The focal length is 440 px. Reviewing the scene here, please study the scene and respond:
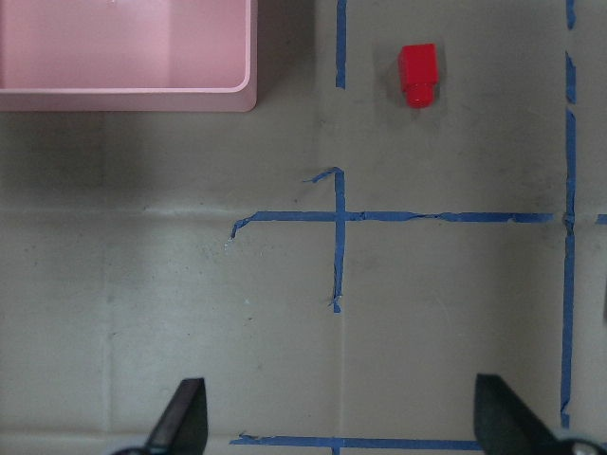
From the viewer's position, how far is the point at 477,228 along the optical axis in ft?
1.507

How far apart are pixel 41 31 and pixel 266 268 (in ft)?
1.153

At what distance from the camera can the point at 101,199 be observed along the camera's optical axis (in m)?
0.470

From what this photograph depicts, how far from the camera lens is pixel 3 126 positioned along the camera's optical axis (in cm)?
47.2

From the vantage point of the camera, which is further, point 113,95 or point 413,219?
point 413,219

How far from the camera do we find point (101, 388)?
47.2 centimetres

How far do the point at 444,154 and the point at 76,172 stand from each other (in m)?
0.393

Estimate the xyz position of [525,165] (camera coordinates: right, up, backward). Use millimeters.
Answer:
(226, 62, -457)

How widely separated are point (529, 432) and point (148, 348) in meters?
0.434

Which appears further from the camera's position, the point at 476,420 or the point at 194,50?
the point at 194,50

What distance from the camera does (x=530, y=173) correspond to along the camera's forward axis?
0.457 meters

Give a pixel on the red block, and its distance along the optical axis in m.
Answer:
(418, 75), 0.429 m

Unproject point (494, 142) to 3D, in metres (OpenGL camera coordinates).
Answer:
(0.194, 0.086, -0.458)

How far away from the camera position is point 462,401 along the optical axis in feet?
1.513

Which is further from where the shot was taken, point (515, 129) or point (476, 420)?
point (515, 129)

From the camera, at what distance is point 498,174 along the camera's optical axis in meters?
0.458

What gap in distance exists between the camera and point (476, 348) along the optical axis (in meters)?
0.461

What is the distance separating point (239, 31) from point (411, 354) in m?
0.386
